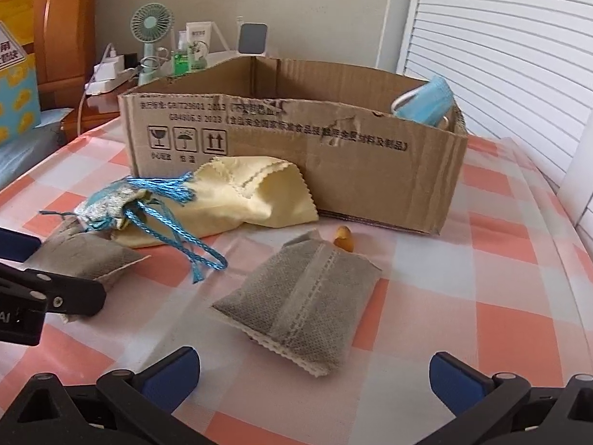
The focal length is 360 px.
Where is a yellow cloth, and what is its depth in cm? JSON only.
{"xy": [254, 190], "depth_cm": 21.7}
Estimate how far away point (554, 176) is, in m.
0.42
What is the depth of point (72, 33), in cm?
55.8
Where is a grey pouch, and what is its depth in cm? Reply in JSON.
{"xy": [302, 303], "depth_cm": 16.5}
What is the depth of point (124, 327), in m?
0.16
